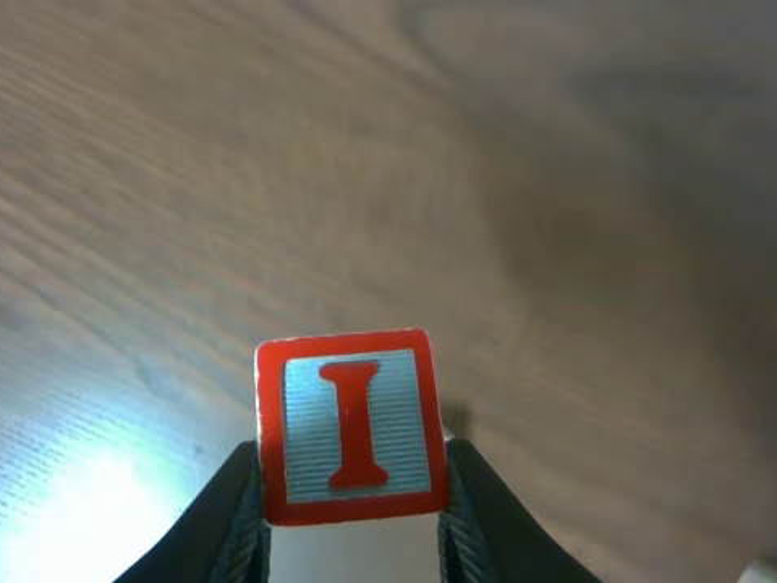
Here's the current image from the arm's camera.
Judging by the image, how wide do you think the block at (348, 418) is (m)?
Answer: 0.030 meters
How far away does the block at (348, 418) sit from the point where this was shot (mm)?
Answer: Depth: 87 millimeters.
